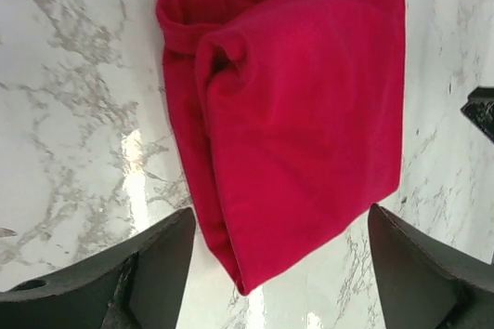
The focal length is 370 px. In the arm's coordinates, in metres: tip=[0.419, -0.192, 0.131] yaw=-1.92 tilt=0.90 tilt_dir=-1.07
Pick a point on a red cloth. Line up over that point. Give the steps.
Red cloth: pixel (283, 59)
Spot straight below the gripper: (166, 165)
Gap right in the picture ≈ 0.060 m
Gap up in the picture ≈ 0.066 m
Picture right, in the arm's axes = (cos(yaw), sin(yaw)) = (cos(-1.92), sin(-1.92)) = (-0.342, -0.940)
Picture up, in the arm's axes = (-sin(yaw), cos(yaw)) = (0.940, -0.342)
Move = gap right × picture right + gap up × picture up = 0.060 × (-0.342, -0.940) + 0.066 × (0.940, -0.342) = (0.042, -0.079) m
New position = tip + move = (0.419, -0.192) + (0.042, -0.079) = (0.461, -0.271) m
Length of the move = √(0.042² + (-0.079)²) = 0.089 m
Lined up before moving (within 0.02 m)? 0.089 ≥ 0.02, so no
